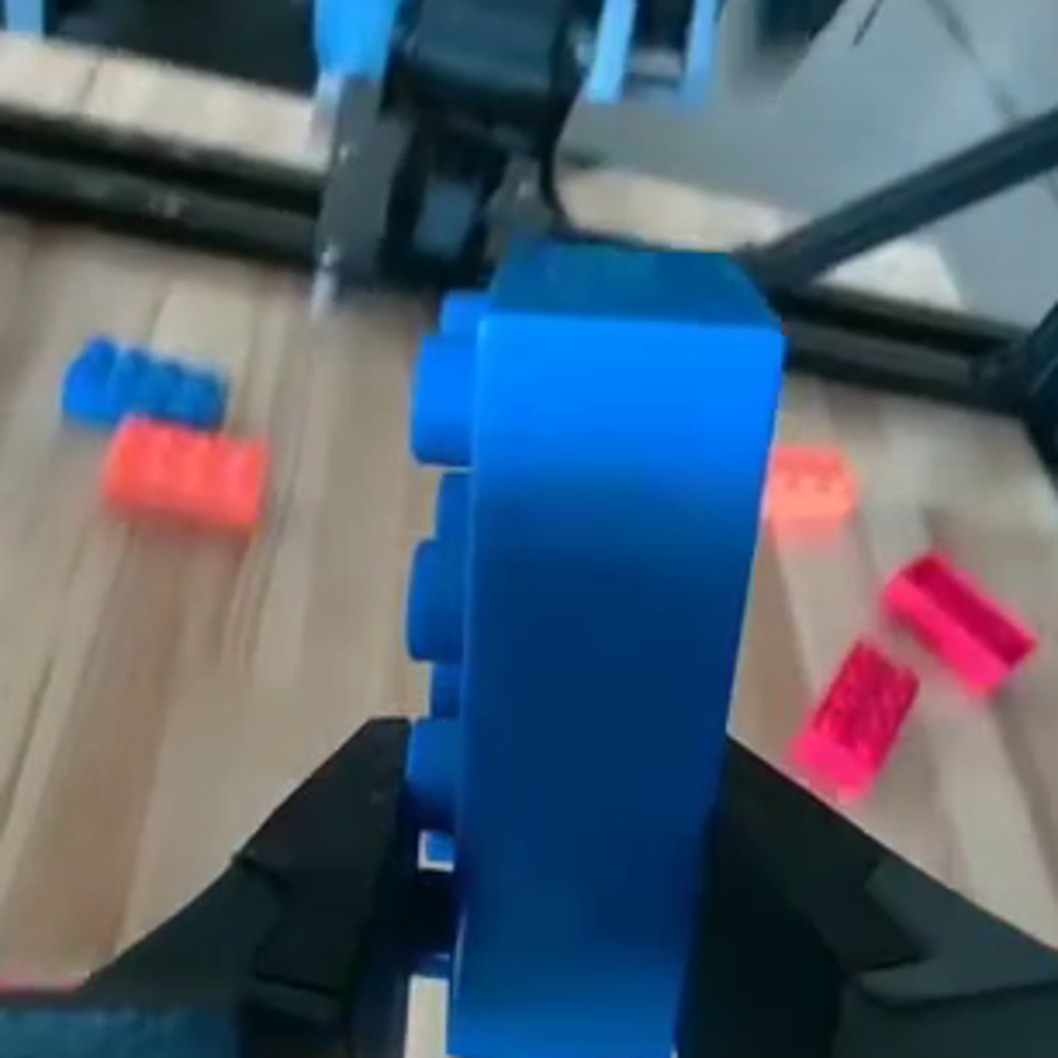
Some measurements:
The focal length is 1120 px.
Next: overall length of the orange block at pixel (188, 471). Answer: Probably 2.4 inches.
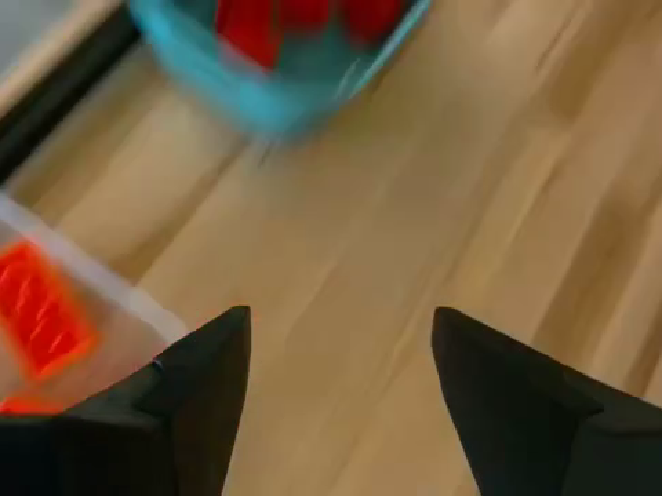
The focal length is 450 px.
Next: overall length of the red block at pixel (19, 287). Answer: Probably 2.6 inches.
